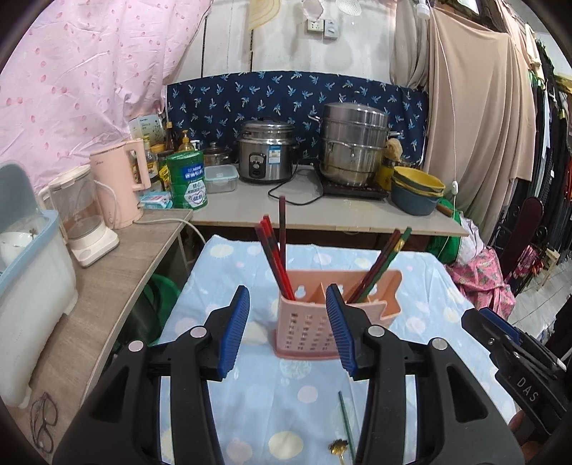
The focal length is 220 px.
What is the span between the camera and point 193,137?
1.076 meters

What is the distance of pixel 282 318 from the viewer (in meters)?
0.264

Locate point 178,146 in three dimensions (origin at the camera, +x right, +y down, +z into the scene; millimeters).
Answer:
(-525, -419, 922)

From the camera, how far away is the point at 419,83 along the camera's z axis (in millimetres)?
857

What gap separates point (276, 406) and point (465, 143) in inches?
55.08

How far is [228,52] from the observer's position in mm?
880

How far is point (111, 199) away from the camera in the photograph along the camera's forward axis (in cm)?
46.4

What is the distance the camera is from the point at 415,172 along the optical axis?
83.3cm

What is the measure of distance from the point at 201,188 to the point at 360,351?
2.318 feet

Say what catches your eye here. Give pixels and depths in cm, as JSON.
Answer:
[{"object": "pink utensil holder", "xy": [307, 331], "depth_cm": 27.4}, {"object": "stacked steel steamer pot", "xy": [352, 142], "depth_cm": 73.1}, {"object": "counter", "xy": [250, 411], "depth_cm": 23.1}, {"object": "rice cooker", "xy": [266, 155], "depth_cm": 83.2}, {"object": "pink kettle", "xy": [120, 182], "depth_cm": 47.6}, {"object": "green tin", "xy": [188, 178], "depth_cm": 62.5}]

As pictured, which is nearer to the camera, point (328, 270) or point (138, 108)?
point (328, 270)

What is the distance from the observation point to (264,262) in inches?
20.34

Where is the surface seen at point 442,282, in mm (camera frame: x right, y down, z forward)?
(424, 137, 480)

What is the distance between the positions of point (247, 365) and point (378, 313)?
213 millimetres

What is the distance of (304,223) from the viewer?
657 millimetres

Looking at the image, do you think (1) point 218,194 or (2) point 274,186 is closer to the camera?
(1) point 218,194

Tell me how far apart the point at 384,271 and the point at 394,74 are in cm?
125.7

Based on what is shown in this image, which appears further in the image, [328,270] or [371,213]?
[371,213]
